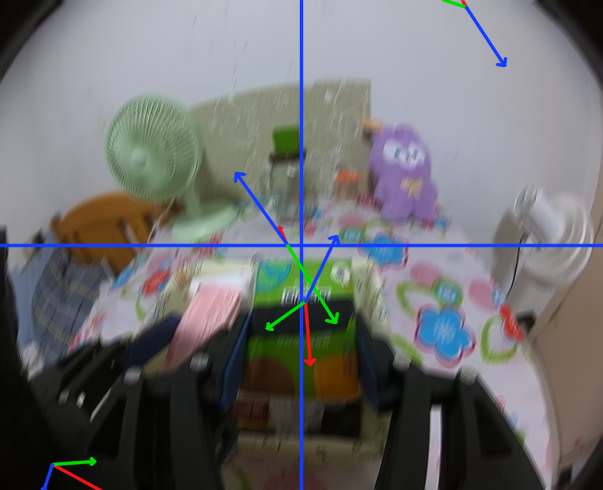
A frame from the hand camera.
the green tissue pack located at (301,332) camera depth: 10 cm
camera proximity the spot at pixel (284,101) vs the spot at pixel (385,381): The spot at pixel (385,381)
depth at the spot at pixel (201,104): 44 cm
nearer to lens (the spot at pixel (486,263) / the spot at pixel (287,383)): The spot at pixel (287,383)
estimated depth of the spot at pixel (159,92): 41 cm
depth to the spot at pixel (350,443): 9 cm
